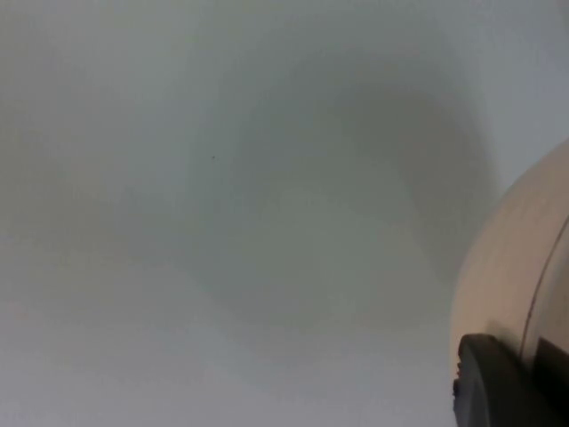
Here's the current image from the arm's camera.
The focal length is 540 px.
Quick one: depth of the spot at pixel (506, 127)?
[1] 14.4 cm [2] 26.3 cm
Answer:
2
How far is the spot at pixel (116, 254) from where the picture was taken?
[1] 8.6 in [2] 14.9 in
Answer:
1
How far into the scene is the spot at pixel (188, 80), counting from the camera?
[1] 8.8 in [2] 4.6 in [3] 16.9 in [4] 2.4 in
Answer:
1
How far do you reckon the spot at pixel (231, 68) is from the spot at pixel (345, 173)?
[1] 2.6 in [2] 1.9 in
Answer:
1
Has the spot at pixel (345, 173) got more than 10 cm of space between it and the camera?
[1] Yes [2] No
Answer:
1
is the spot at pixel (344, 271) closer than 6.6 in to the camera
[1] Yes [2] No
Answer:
2
